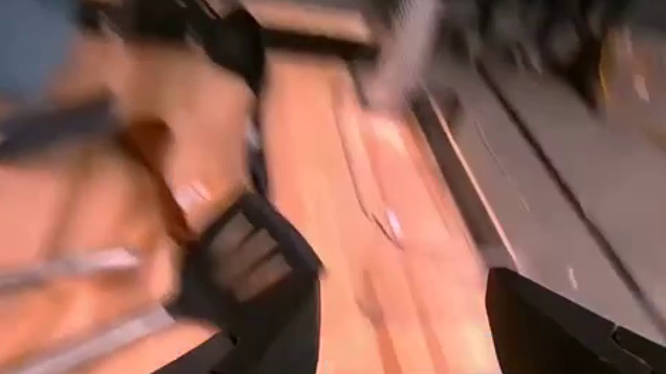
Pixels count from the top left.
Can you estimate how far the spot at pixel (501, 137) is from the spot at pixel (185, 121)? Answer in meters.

About 2.28 m

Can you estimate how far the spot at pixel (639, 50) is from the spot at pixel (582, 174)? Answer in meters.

About 1.65 m

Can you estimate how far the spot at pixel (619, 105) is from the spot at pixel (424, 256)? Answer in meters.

About 3.56 m

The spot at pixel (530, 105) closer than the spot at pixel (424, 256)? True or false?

False

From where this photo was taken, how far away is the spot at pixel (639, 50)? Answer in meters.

About 3.35 m

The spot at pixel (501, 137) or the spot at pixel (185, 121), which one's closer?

The spot at pixel (185, 121)

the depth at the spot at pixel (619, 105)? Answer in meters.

About 3.30 m

